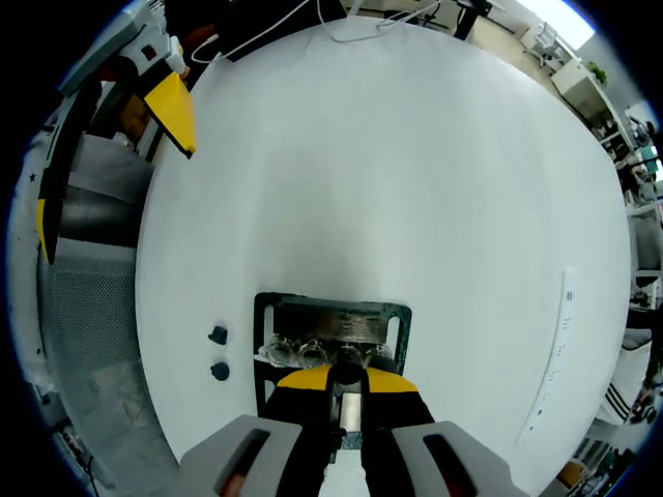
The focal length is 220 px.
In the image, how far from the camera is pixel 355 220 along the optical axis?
0.189m

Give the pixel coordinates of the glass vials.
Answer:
(310, 355)

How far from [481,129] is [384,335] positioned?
267 mm

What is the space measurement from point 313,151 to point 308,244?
91 mm

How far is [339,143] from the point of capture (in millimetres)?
192

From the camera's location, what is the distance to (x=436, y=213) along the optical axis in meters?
0.191

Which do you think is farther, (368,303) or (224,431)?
(368,303)

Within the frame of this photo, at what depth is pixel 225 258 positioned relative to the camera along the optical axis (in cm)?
18.5

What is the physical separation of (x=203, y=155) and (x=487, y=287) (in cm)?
33.6

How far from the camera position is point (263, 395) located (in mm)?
177

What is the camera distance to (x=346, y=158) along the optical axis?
191mm

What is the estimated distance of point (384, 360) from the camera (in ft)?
0.411

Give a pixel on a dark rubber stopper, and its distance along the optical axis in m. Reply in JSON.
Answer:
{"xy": [347, 364], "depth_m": 0.118}

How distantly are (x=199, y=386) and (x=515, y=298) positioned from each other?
0.369 meters

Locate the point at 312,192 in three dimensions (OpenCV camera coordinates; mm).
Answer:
(-27, -64, 189)

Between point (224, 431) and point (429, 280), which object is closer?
point (224, 431)

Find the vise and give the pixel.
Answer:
(271,312)

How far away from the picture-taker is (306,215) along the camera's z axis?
0.617 feet

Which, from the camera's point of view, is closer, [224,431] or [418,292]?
[224,431]

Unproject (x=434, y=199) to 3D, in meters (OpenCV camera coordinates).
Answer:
(0.089, -0.061, 0.191)
